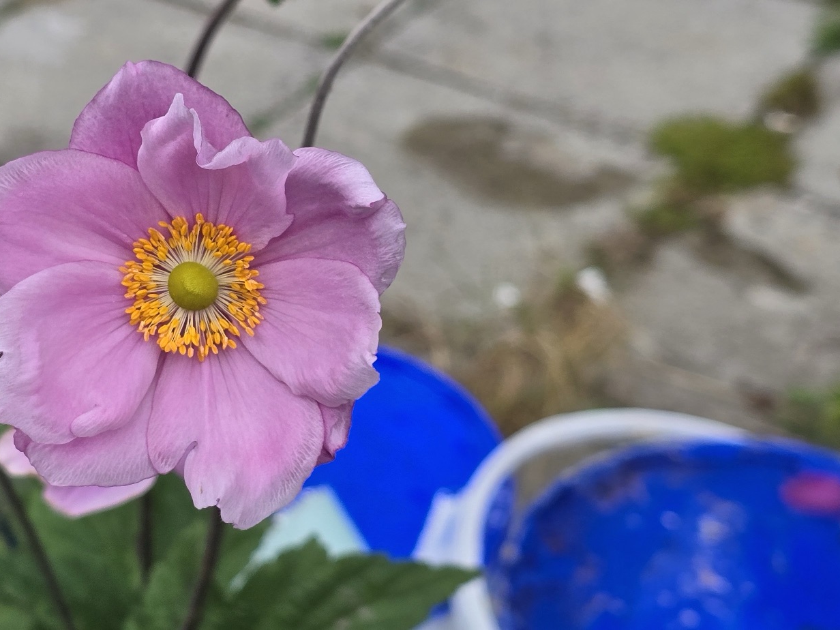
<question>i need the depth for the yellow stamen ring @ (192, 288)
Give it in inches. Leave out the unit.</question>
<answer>7.1</answer>
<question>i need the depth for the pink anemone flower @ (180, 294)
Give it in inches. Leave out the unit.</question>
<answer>7.2</answer>
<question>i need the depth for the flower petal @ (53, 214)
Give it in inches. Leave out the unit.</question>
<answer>6.7</answer>
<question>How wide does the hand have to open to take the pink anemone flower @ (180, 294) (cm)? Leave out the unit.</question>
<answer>6.4</answer>
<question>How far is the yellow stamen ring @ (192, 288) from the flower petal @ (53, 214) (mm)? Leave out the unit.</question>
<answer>25</answer>
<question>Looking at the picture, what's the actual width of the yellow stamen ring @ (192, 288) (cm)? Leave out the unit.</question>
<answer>2.2</answer>
